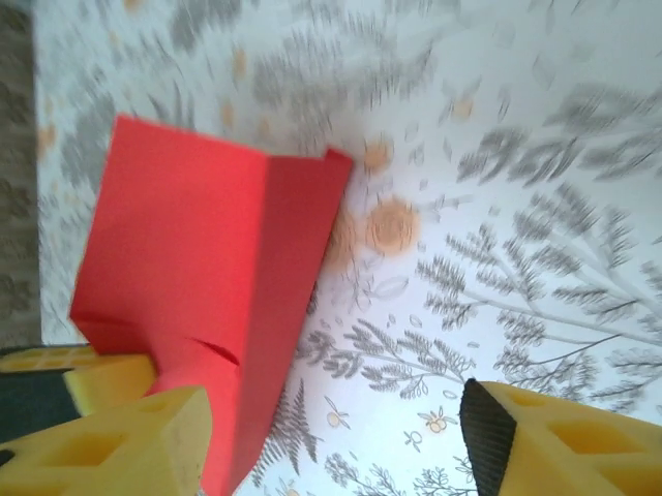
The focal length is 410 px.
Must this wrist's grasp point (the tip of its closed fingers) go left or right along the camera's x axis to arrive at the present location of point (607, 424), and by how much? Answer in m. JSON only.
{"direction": "right", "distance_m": 0.046}

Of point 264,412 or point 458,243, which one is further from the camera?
point 264,412

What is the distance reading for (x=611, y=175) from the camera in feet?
0.487

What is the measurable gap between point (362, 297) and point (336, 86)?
0.389ft

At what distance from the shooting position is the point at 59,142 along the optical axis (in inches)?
19.34

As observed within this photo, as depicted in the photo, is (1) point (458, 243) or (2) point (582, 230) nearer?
(2) point (582, 230)

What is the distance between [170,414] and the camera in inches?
2.94

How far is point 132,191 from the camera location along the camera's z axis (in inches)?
7.10

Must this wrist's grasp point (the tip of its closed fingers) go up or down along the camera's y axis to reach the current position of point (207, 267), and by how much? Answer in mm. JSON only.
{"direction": "up", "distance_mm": 27}

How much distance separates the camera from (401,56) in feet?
0.660

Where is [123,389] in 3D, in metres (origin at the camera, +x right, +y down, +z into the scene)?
(-0.098, 0.066, 0.186)

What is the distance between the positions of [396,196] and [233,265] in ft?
0.286

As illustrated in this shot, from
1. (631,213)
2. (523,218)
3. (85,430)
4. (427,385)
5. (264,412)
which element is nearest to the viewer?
(85,430)

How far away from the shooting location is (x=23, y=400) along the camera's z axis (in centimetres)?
16.1

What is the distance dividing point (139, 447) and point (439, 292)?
0.497 ft

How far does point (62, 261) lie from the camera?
1.613ft

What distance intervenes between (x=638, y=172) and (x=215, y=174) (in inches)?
6.38

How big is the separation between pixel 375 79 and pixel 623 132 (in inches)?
4.55

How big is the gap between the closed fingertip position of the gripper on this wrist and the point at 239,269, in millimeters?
99

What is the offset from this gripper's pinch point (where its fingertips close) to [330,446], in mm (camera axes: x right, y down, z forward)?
(-3, 80, 140)

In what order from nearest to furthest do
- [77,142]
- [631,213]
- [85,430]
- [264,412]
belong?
[85,430] → [631,213] → [264,412] → [77,142]

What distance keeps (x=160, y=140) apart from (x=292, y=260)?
0.080m

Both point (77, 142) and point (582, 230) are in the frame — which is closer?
point (582, 230)

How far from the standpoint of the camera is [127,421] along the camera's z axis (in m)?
0.072

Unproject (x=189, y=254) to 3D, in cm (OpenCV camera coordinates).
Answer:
(-6.5, 0.3, 18.2)

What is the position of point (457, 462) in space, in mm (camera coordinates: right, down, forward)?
(58, 100, 187)

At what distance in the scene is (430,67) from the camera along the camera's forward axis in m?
0.192
